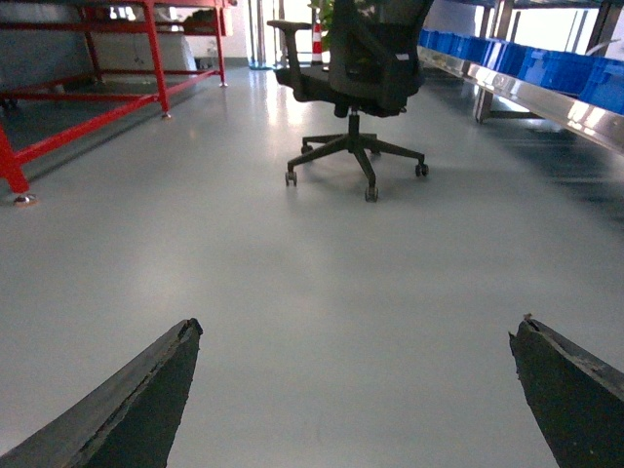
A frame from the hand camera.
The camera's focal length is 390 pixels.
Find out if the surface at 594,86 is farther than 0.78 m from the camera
Yes.
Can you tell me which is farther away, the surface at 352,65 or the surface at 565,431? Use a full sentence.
As for the surface at 352,65 and the surface at 565,431, the farther away is the surface at 352,65.
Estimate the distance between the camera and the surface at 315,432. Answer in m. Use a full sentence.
From where the picture was taken, the surface at 315,432 is about 0.71 m away.
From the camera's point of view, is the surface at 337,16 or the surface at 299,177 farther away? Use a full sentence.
Of the surface at 299,177 and the surface at 337,16, the one farther from the camera is the surface at 299,177.
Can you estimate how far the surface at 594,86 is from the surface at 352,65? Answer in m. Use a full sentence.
Going straight from the surface at 352,65 to the surface at 594,86 covers 0.90 m.
